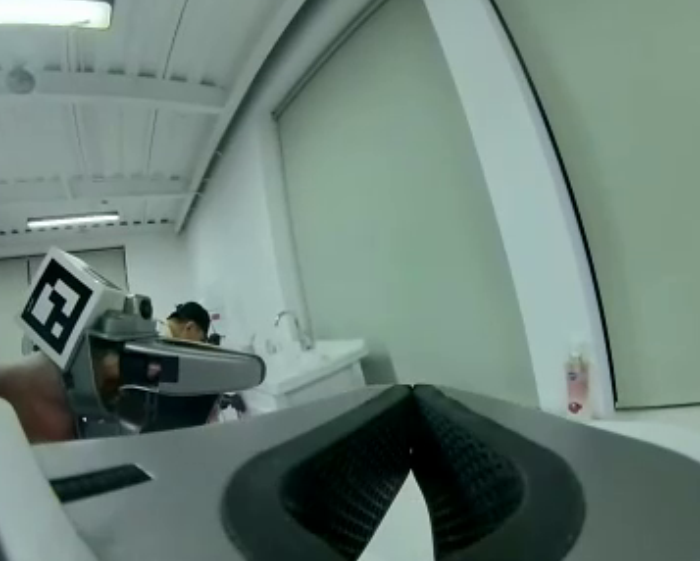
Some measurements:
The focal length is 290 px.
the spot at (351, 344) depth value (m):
1.60
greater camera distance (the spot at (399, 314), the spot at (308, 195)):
spot at (308, 195)
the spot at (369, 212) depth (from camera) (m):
1.60
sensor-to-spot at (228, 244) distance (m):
3.20
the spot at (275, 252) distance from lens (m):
2.28
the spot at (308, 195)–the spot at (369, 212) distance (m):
0.68
